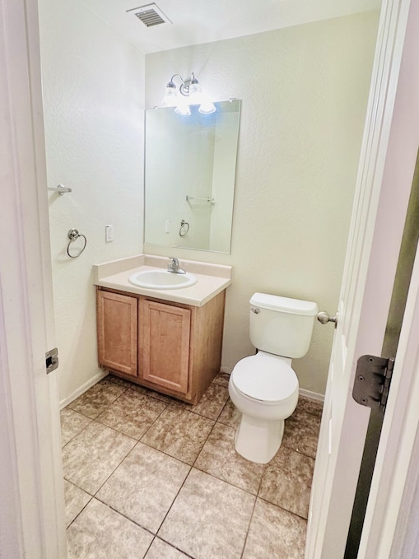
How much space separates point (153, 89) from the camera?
1.98 m

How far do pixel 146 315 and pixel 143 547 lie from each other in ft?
3.49

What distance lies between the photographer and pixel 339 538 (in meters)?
0.67

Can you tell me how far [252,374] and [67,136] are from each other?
1753 mm

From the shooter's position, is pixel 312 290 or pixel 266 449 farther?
pixel 312 290

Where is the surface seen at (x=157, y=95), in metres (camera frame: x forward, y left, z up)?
(1.99, 0.41, 1.46)

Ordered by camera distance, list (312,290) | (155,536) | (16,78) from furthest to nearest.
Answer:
(312,290), (155,536), (16,78)

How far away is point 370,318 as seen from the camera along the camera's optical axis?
50 cm

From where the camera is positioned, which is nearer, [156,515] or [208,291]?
[156,515]

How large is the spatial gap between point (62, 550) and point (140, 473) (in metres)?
0.63

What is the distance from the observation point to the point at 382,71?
646 millimetres

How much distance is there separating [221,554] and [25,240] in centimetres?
139

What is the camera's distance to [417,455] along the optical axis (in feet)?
1.38

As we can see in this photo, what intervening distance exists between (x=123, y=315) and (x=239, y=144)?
1.47 meters

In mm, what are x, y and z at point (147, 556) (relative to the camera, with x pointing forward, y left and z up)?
(1160, 243, -1061)

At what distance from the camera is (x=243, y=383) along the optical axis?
5.04 feet

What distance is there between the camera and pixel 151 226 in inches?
89.8

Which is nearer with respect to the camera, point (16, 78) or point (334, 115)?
point (16, 78)

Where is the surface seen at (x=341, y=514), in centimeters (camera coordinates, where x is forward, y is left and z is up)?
(65, -28, -50)

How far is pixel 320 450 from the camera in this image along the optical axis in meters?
1.10

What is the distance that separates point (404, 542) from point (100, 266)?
186 centimetres

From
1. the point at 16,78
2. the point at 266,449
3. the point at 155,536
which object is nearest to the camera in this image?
the point at 16,78

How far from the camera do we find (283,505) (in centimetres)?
138
